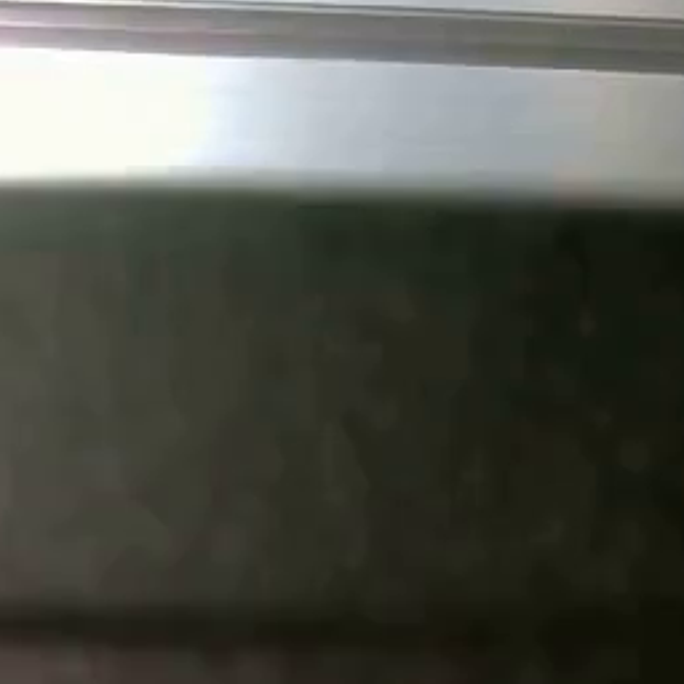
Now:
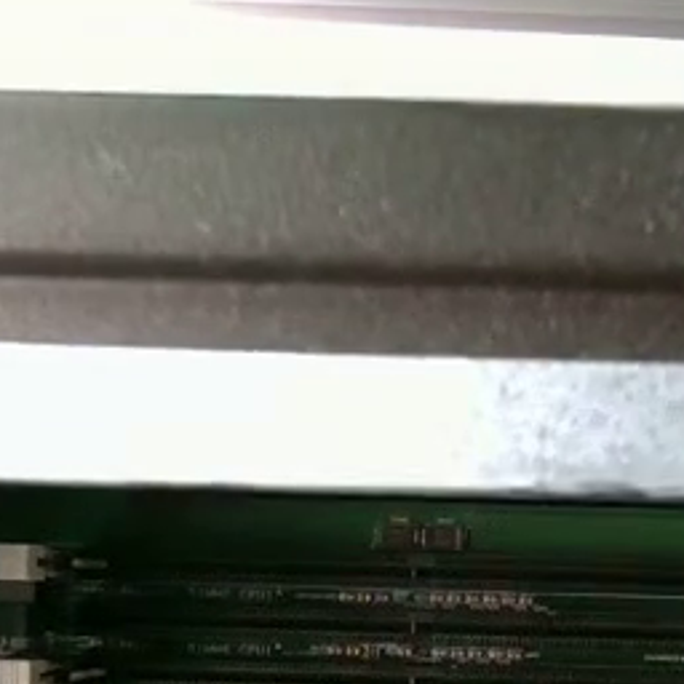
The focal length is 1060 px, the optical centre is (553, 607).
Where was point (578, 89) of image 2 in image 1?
[578, 130]
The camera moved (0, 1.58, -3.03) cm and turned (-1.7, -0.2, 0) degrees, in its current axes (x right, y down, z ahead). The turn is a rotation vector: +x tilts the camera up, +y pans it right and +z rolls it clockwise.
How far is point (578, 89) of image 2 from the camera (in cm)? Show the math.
Same point in image 1: (578, 130)
Lens distortion: small
With the camera's turn undone = (578, 130) rotated by (1.7, 0.2, 0) degrees = (582, 92)
Parallax in x = 582 - 578 = 4 px, too small to triangulate
Estimated depth ~ 22.0 cm
